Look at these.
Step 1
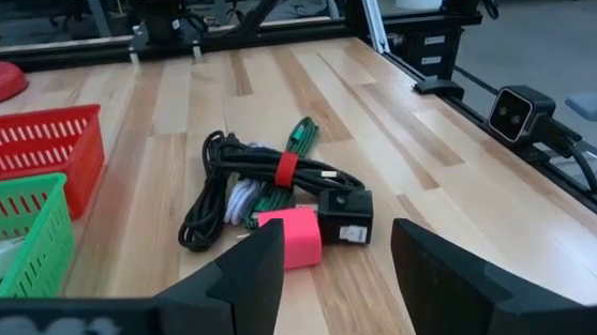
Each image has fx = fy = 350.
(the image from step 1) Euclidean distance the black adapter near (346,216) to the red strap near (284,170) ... 6.7 centimeters
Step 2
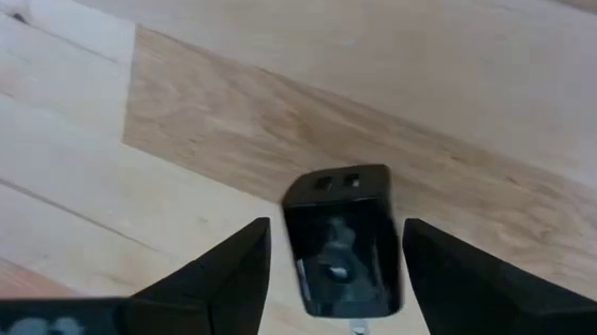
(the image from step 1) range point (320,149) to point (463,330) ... 30.1 centimeters
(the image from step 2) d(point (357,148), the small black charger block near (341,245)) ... 3.6 centimeters
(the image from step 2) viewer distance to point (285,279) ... 13.7 centimeters
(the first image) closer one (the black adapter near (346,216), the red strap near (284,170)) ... the black adapter
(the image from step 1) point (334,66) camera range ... 55.3 centimeters
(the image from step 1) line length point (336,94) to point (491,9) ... 47.2 centimeters
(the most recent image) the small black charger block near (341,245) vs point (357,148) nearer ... the small black charger block near (341,245)
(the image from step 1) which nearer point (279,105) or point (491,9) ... point (279,105)
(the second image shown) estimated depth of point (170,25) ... 11.7 centimeters
